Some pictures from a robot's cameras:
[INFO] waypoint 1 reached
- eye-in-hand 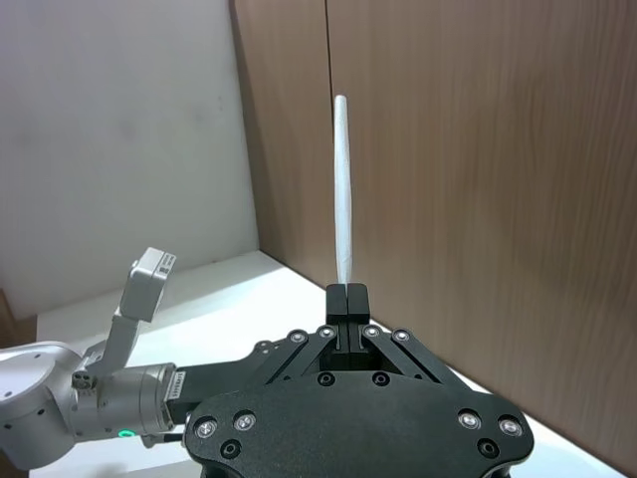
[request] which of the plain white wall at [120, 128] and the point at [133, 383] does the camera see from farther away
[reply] the plain white wall at [120, 128]
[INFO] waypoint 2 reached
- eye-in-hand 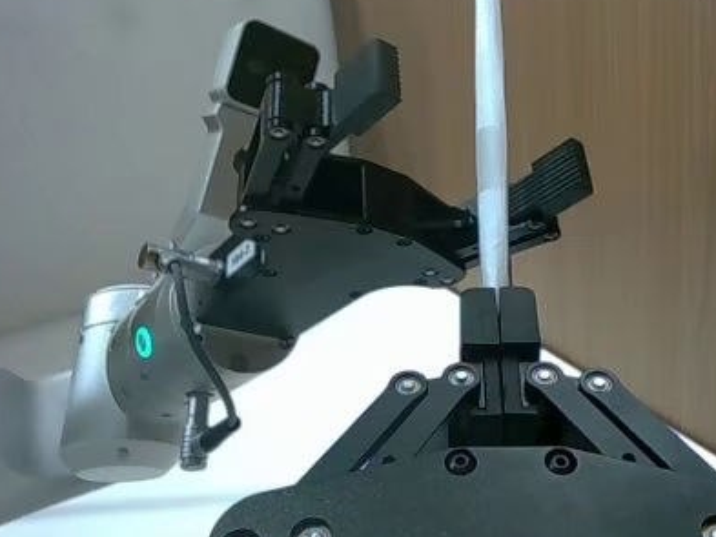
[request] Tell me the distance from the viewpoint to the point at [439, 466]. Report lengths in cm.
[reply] roughly 12.1 centimetres
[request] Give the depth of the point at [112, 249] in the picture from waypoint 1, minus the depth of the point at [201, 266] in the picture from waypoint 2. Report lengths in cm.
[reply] 55.8 centimetres
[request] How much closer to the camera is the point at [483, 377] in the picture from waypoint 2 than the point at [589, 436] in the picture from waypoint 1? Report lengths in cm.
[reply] 24.0 centimetres
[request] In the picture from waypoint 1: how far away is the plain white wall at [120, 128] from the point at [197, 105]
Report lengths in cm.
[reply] roughly 16.4 centimetres
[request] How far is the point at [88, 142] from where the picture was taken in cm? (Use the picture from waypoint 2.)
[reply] roughly 85.8 centimetres
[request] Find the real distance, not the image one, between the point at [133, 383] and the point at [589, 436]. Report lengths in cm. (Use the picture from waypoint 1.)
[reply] roughly 44.9 centimetres
